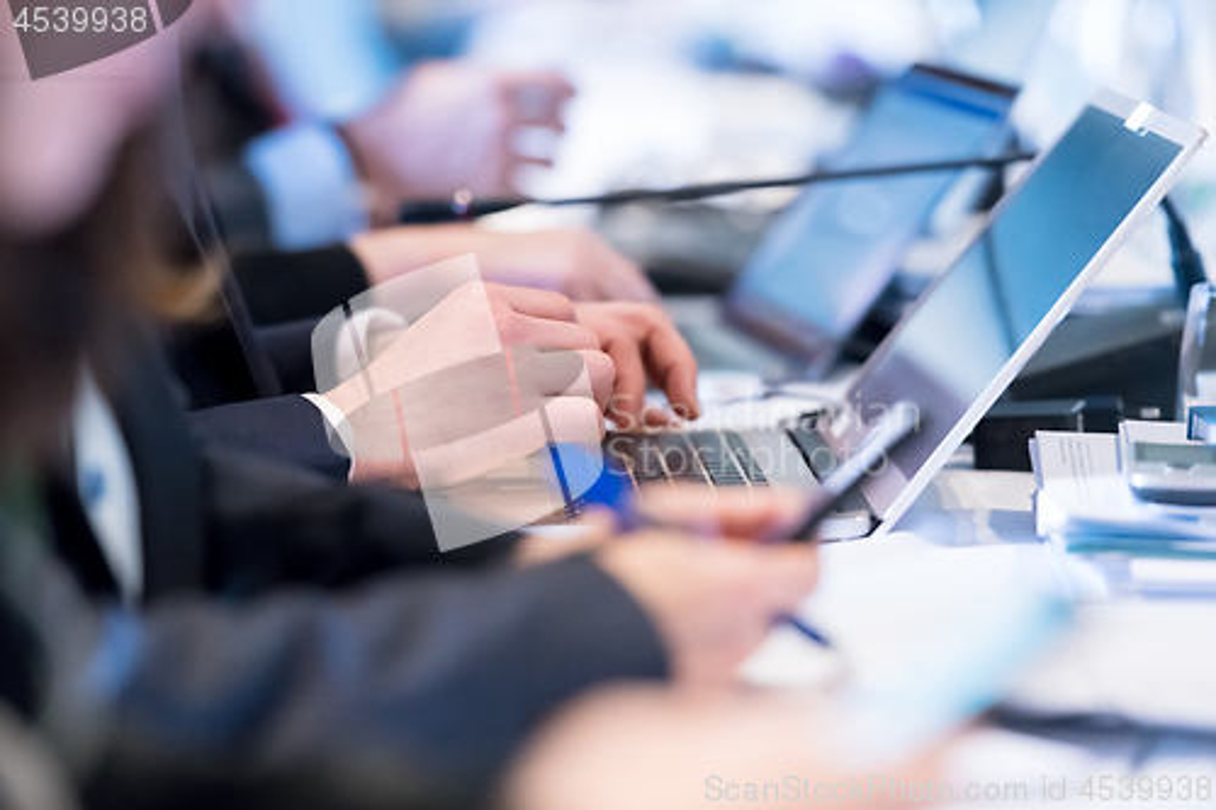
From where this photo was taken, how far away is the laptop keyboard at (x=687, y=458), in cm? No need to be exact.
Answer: About 57 centimetres.
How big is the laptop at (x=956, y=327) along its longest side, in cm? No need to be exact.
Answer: Around 30 centimetres, longest side.
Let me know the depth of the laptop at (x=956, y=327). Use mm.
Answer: It's about 565 millimetres away.
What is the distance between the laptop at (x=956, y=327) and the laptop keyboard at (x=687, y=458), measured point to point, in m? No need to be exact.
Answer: ~0.14 metres
